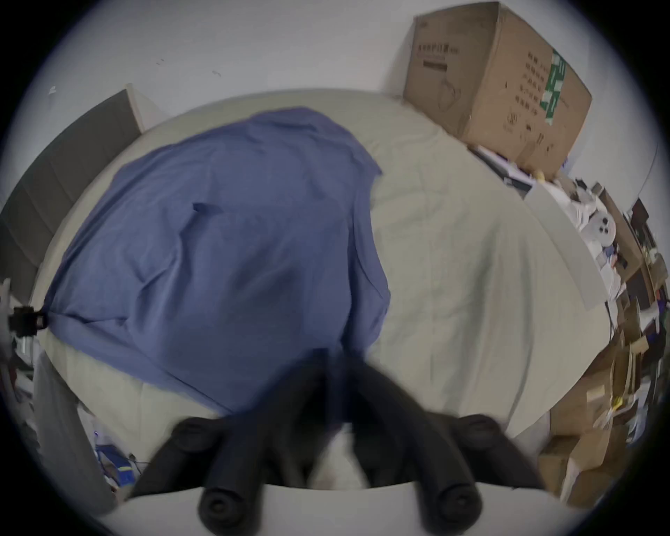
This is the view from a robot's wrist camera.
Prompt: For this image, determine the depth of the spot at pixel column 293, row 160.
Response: 254 mm

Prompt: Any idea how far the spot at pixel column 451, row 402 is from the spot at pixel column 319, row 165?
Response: 300 mm

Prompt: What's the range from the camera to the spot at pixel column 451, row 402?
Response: 110 mm

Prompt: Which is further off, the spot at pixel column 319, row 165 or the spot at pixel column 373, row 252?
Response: The spot at pixel column 319, row 165

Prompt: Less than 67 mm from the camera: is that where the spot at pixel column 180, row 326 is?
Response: No

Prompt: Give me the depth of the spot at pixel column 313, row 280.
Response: 159 mm

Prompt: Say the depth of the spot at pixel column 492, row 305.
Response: 152 mm

